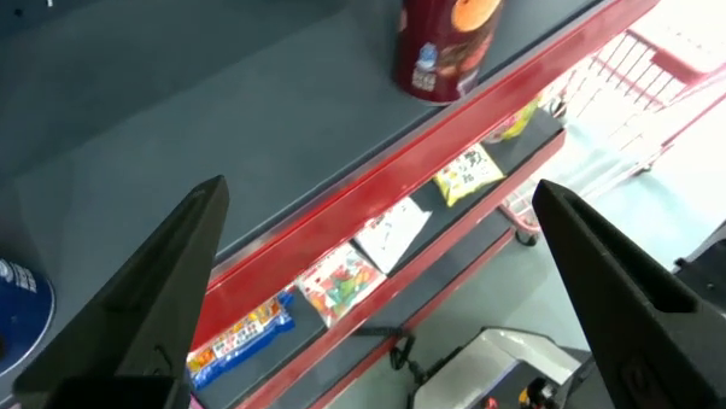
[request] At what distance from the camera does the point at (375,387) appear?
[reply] Estimated at 104.2 centimeters.
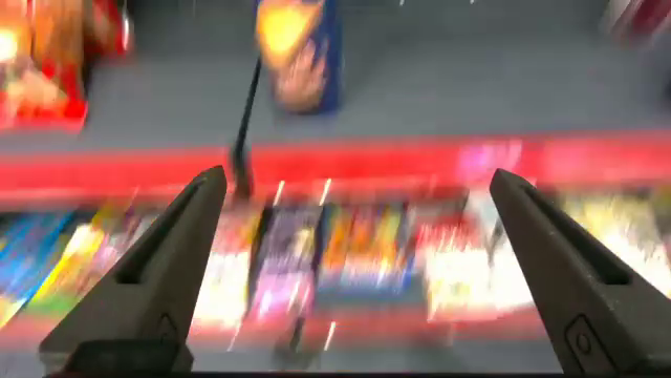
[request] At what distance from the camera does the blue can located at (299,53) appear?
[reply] Estimated at 24.8 centimeters.
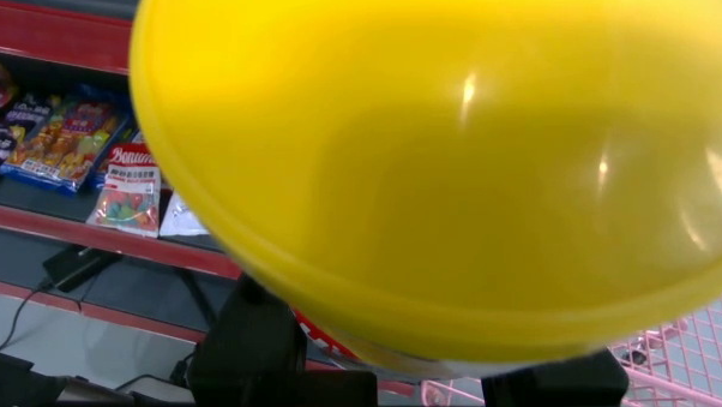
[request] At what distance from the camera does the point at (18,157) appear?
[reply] Estimated at 69.6 centimeters.
